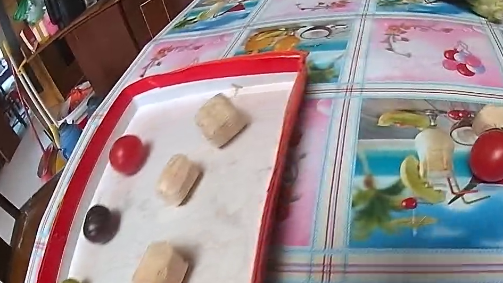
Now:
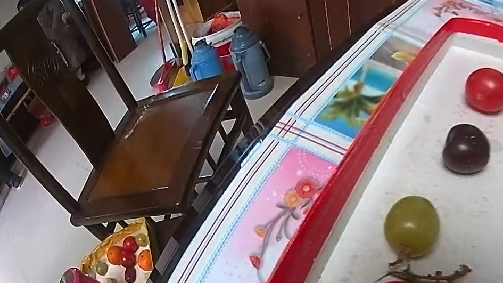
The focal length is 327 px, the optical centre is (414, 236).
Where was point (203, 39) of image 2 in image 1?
[64, 121]
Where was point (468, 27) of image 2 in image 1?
[139, 88]
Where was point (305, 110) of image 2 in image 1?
[44, 226]
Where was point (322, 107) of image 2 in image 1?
[53, 219]
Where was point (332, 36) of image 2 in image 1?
hidden
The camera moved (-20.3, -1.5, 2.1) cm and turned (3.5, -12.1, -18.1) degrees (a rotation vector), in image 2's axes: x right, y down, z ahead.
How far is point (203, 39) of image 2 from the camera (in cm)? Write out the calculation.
Same point in image 1: (64, 121)
Lens distortion: too large to triangulate
Depth by eye ≈ 106.3 cm
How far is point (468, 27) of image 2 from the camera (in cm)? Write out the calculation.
Same point in image 1: (139, 88)
Lens distortion: too large to triangulate
Depth by eye ≈ 23.3 cm
